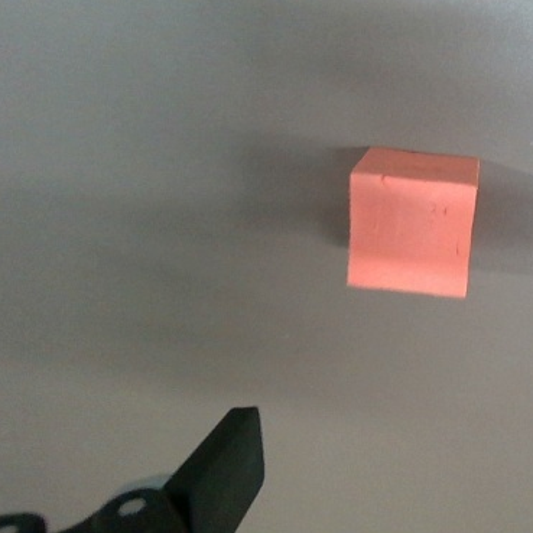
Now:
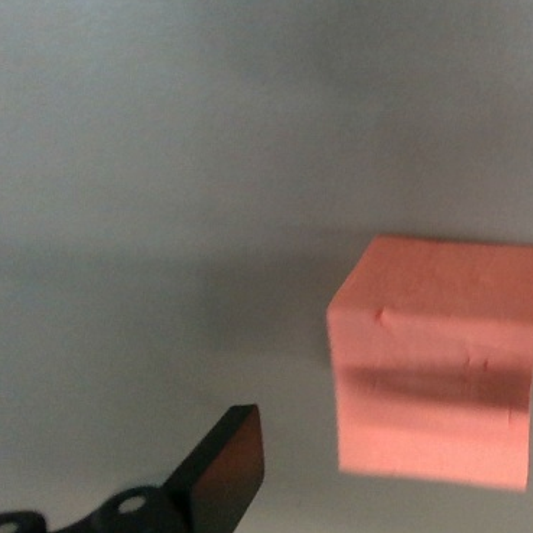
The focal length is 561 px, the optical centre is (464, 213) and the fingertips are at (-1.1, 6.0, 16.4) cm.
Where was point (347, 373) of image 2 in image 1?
[359, 217]
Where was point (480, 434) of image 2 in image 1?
[438, 260]
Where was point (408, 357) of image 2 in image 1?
[398, 206]
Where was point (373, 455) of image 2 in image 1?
[369, 276]
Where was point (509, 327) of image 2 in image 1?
[460, 187]
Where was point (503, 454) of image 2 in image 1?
[451, 274]
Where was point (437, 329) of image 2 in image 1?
[417, 188]
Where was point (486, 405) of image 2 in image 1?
[443, 239]
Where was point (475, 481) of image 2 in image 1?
[433, 292]
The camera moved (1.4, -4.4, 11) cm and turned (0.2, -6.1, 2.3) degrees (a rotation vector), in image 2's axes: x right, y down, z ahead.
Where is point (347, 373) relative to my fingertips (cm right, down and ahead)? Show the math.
In image 1: (359, 217)
Lens distortion: small
Corrected for the turn = (359, 217) rotated by (-0.2, 6.1, -2.3) degrees = (420, 222)
Disparity in y = 222 - 373 = -151 px
Pixels from centre = 222 - 213 = 9 px
Depth = (focal length · move down - pixels from centre · move ahead) / disparity = (561 · (-4.4) - 9 · 11) / (-151) = (-2468.4 - 99) / (-151) = -2567.4 / (-151) = 17.0 cm
Right of the camera = (x - centre x) · depth / focal length = (347 - 464) · 17.0 / 561 = -3.5 cm
Down from the camera = (y - centre y) · depth / focal length = (373 - 213) · 17.0 / 561 = 4.8 cm
Offset = (right, down, depth) - fingertips = (-3.5, 4.8, 17.0) - (-1.1, 6.0, 16.4) = (-2.4, -1.2, 0.6) cm
If I closed now, would that point be between the fingertips? maybe
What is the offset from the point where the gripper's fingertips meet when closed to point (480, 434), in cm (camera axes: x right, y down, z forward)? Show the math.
In image 1: (438, 260)
Lens distortion: small
Corrected for the turn = (438, 260) rotated by (-0.2, 6.1, -2.3) degrees = (500, 262)
Disparity in y = 262 - 434 = -172 px
Pixels from centre = 262 - 213 = 49 px
Depth = (focal length · move down - pixels from centre · move ahead) / disparity = (561 · (-4.4) - 49 · 11) / (-172) = (-2468.4 - 539) / (-172) = -3007.4 / (-172) = 17.5 cm
Right of the camera = (x - centre x) · depth / focal length = (480 - 464) · 17.5 / 561 = 0.5 cm
Down from the camera = (y - centre y) · depth / focal length = (434 - 213) · 17.5 / 561 = 6.9 cm
Offset = (right, down, depth) - fingertips = (0.5, 6.9, 17.5) - (-1.1, 6.0, 16.4) = (1.6, 0.9, 1.1) cm
If I closed now, would that point be between the fingertips? maybe
